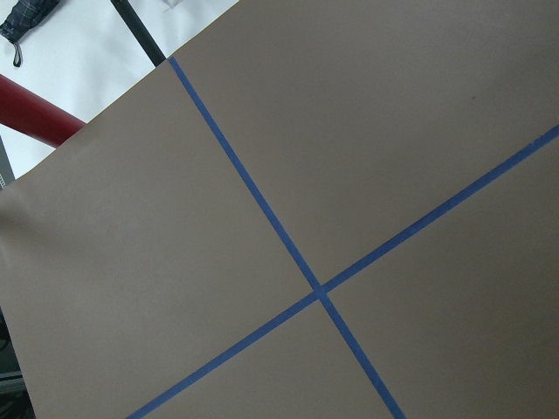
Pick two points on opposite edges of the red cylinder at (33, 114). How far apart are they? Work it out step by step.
True size ≈ 5.9 cm
Endpoints: (23, 132), (43, 98)
Size in the image = √((43 - 23)² + (132 - 98)²) = 39 px
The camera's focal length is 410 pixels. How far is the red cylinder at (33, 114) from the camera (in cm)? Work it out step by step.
Depth = focal length · true size / size in the image = 410 · 5.9 / 39 = 62.0 cm
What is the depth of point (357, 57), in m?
0.493
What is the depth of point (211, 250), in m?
0.495
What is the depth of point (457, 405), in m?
0.382
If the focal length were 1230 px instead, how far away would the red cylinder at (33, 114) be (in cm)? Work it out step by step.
Depth = focal length · true size / size in the image = 1230 · 5.9 / 39 = 186.1 cm
